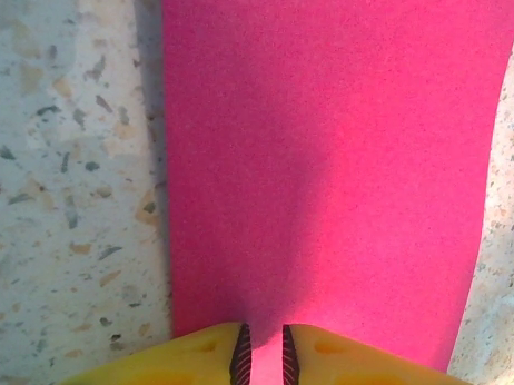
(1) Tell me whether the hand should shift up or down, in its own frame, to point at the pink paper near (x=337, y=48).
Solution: Up.
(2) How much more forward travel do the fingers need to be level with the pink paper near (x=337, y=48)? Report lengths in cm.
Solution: 1.9 centimeters.
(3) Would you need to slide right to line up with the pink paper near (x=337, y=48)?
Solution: Yes.
